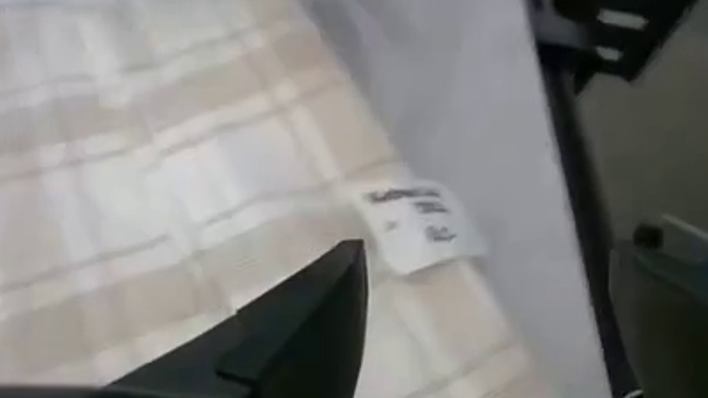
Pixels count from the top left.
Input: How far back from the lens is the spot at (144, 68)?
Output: 9.9 inches
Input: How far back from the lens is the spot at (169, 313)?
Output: 7.7 inches
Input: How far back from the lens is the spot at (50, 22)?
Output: 10.2 inches
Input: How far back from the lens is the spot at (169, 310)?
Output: 7.8 inches
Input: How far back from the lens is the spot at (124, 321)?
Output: 7.6 inches
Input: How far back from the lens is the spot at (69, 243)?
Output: 8.1 inches
